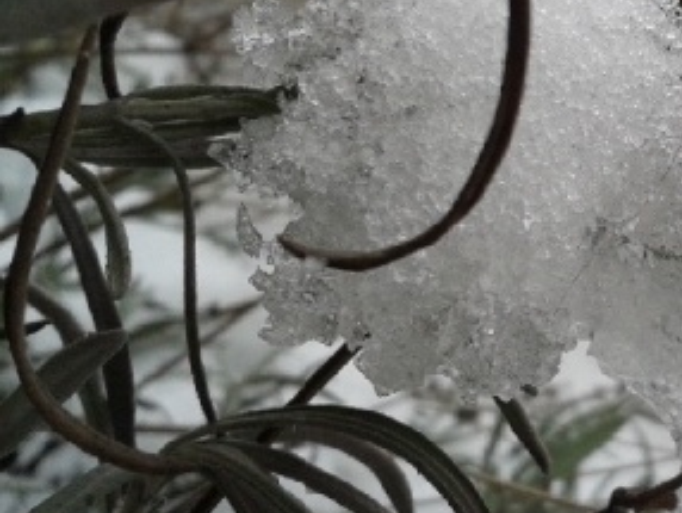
A string stretched from the clump of snow @ (x=547, y=192) to the narrow green leaf @ (x=101, y=318) would measure 5.4 cm.
